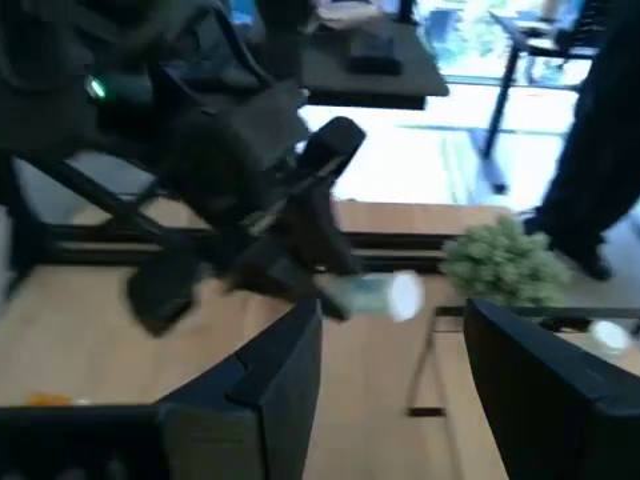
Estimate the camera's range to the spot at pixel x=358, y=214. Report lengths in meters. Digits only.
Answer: 0.770
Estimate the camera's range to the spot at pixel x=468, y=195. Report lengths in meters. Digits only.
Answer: 2.309
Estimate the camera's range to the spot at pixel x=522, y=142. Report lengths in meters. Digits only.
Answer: 2.794
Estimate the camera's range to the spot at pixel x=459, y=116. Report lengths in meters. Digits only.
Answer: 3.013
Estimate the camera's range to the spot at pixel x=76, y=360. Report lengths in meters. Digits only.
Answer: 0.538
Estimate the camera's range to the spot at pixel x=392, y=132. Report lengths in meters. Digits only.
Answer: 2.823
